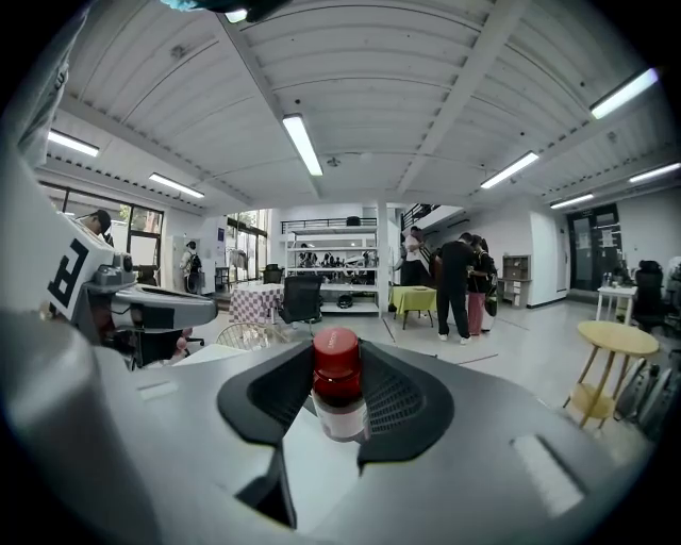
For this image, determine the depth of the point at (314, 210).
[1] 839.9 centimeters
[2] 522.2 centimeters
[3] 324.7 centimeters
2
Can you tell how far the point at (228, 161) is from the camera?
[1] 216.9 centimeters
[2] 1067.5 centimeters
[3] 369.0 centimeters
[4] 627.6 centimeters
1
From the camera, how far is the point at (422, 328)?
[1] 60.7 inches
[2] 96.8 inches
2
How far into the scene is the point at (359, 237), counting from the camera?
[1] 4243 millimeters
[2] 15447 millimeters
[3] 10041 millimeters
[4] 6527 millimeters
4
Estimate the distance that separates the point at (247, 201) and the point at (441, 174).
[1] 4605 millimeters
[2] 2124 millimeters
1
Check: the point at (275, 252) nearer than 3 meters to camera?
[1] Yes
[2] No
2
